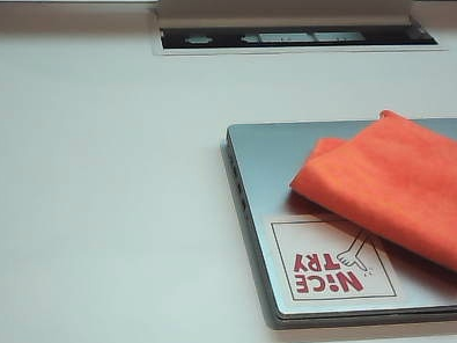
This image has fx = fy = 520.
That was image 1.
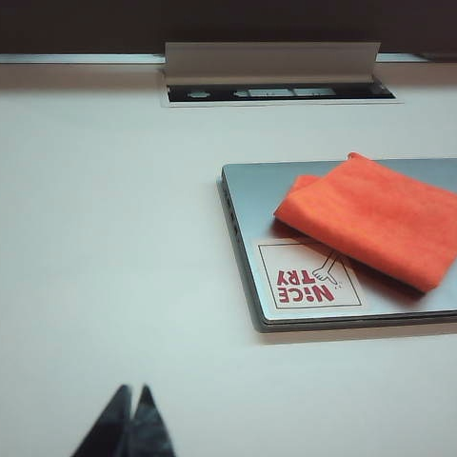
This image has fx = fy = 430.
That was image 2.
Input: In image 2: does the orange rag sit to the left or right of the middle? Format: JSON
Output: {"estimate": "right"}
